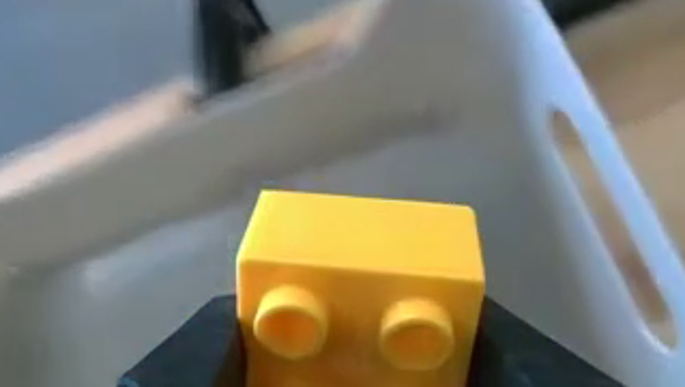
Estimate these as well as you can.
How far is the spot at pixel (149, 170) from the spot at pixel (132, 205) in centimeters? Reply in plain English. Going straight from the spot at pixel (149, 170) to the spot at pixel (132, 205) covers 2.1 cm.
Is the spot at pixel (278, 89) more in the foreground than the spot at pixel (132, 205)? Yes.
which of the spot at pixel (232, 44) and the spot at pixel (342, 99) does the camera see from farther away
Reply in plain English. Comparing how far the spot at pixel (232, 44) and the spot at pixel (342, 99) are from the camera, the farther is the spot at pixel (232, 44).
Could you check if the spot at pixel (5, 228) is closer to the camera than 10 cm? No.
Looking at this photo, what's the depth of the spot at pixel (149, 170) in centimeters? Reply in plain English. The spot at pixel (149, 170) lies at roughly 20.6 cm from the camera.
